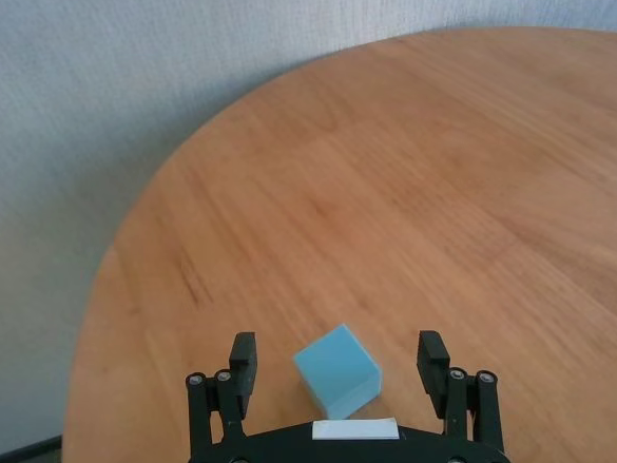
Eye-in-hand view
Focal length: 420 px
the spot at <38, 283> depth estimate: 0.559 meters.
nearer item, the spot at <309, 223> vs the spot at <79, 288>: The spot at <309, 223>.
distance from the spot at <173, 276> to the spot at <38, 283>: 0.404 meters.
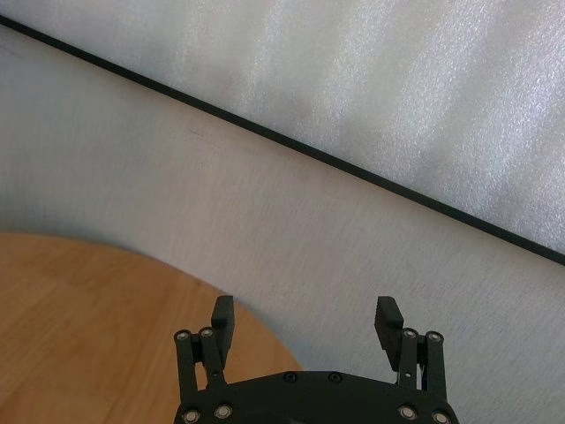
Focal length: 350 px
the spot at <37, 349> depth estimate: 0.325 meters.
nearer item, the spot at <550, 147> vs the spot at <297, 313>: The spot at <550, 147>.
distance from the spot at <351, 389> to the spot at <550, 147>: 0.395 meters.
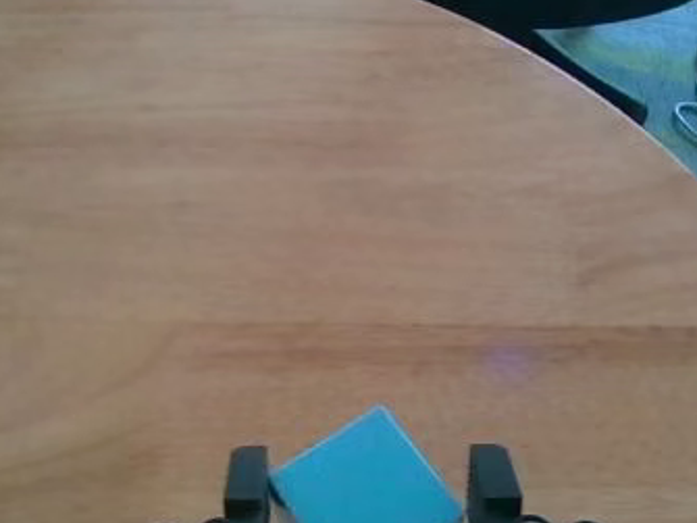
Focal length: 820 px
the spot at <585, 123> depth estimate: 0.363 meters.
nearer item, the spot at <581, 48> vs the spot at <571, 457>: The spot at <571, 457>.
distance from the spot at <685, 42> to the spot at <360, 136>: 1.391 meters.
